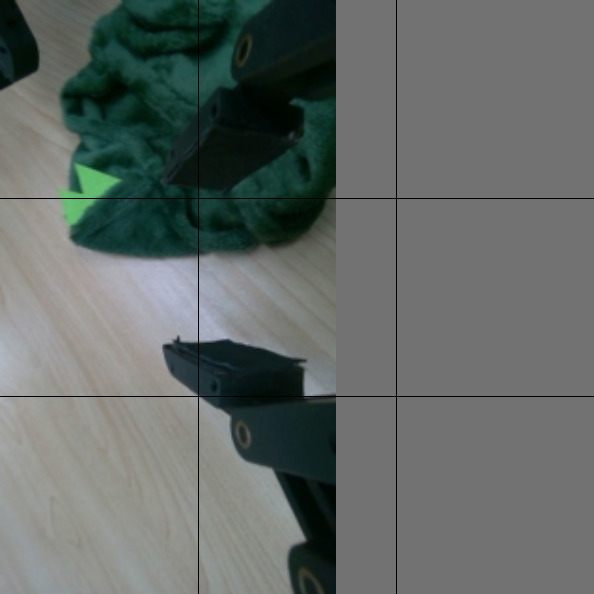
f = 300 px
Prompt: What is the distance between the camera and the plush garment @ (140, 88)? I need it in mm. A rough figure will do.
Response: About 162 millimeters

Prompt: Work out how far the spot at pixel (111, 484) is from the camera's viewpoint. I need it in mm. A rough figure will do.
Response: About 169 millimeters

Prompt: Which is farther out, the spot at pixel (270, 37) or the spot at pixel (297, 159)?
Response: The spot at pixel (297, 159)

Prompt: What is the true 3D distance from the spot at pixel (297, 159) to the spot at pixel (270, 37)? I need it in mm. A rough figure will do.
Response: About 76 millimeters

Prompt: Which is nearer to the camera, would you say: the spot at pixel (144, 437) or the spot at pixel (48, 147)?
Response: The spot at pixel (144, 437)

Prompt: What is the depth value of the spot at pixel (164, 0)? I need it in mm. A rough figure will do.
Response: About 140 millimeters

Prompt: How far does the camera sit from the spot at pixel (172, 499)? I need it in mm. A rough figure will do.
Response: About 157 millimeters

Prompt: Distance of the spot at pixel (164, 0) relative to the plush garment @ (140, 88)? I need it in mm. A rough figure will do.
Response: About 36 millimeters

